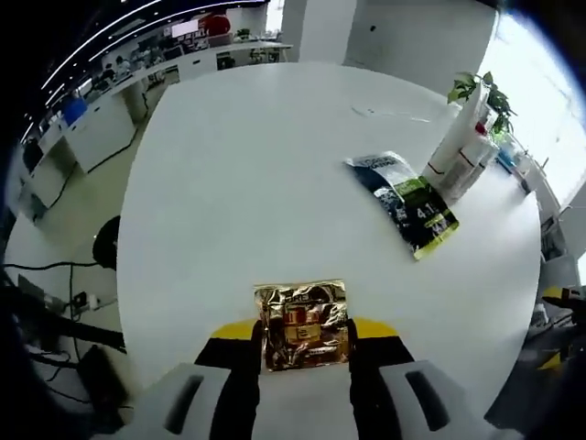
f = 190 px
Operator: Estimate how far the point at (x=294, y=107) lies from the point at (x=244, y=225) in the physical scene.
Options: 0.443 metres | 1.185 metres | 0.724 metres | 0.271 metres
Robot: 0.271 metres
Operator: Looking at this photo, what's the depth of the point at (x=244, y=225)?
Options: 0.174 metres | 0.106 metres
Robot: 0.174 metres
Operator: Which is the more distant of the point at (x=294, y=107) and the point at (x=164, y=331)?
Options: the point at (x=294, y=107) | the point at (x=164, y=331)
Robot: the point at (x=294, y=107)
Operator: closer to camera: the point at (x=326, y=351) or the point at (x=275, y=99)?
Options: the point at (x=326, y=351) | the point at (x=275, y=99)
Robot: the point at (x=326, y=351)
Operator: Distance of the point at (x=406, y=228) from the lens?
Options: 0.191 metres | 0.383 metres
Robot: 0.191 metres
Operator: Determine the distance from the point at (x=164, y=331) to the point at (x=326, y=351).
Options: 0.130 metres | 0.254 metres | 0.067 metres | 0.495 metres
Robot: 0.130 metres
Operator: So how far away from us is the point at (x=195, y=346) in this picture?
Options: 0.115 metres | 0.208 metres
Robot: 0.115 metres
